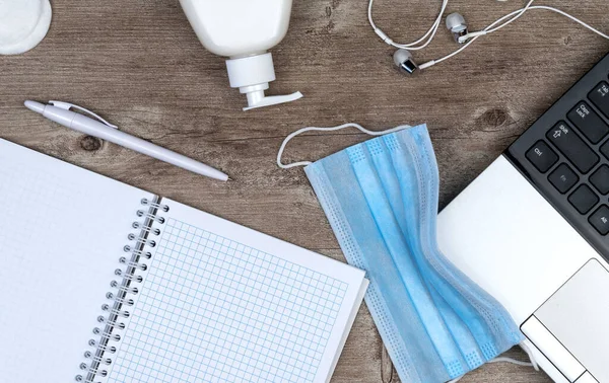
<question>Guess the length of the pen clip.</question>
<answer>4.9 cm</answer>
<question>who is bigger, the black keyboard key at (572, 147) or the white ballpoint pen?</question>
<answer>the white ballpoint pen</answer>
